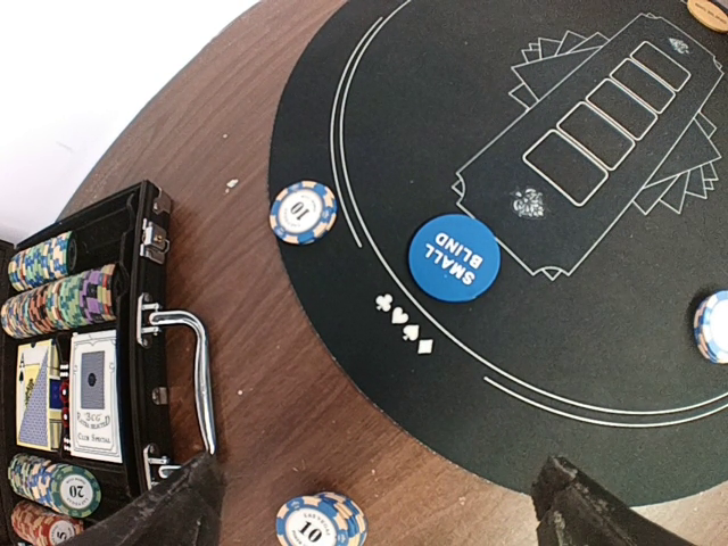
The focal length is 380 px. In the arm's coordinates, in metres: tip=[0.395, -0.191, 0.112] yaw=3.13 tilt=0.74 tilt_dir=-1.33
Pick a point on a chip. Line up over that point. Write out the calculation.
Chip: pixel (304, 209)
Going straight down, the gripper lands at: (420, 440)
Error right in the picture ≈ -0.063 m
Error up in the picture ≈ 0.128 m
Picture right, in the arm's axes = (cos(yaw), sin(yaw)) = (cos(3.13), sin(3.13)) = (-1.000, 0.012)
Picture up, in the arm's axes = (-sin(yaw), cos(yaw)) = (-0.012, -1.000)
Move = error right × picture right + error up × picture up = -0.063 × (-1.000, 0.012) + 0.128 × (-0.012, -1.000) = (0.061, -0.129) m
New position = tip + move = (0.395, -0.191) + (0.061, -0.129) = (0.456, -0.320) m
Length of the move = √(0.061² + (-0.129)²) = 0.143 m
Lined up to begin with (within 0.02 m)? 0.143 ≥ 0.02, so no
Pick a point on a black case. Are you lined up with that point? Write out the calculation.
Black case: pixel (127, 232)
Going straight down, the gripper lands at: (420, 440)
Error right in the picture ≈ -0.182 m
Error up in the picture ≈ 0.118 m
Picture right, in the arm's axes = (cos(yaw), sin(yaw)) = (cos(3.13), sin(3.13)) = (-1.000, 0.012)
Picture up, in the arm's axes = (-sin(yaw), cos(yaw)) = (-0.012, -1.000)
Move = error right × picture right + error up × picture up = -0.182 × (-1.000, 0.012) + 0.118 × (-0.012, -1.000) = (0.181, -0.120) m
New position = tip + move = (0.395, -0.191) + (0.181, -0.120) = (0.576, -0.311) m
Length of the move = √(0.181² + (-0.120)²) = 0.217 m
Lined up (within 0.02 m)? 0.217 ≥ 0.02, so no
